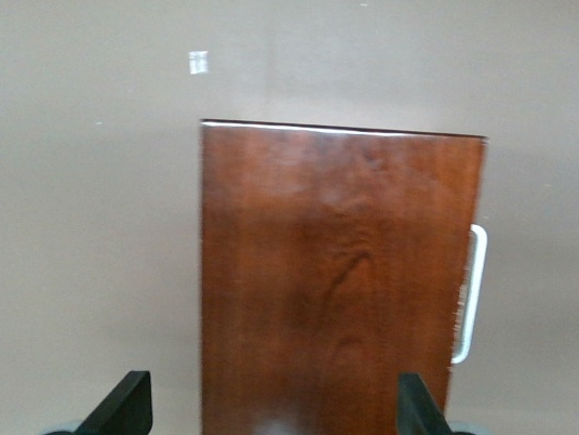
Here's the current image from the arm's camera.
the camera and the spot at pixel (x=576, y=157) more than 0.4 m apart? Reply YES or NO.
YES
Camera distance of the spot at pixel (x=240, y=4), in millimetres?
553 mm
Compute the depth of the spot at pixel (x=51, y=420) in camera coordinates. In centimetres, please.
70.0 cm
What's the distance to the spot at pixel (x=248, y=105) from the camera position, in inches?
22.8 in
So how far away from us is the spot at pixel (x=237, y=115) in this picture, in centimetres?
58.2 cm
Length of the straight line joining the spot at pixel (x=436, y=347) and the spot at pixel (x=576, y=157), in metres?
0.362 m
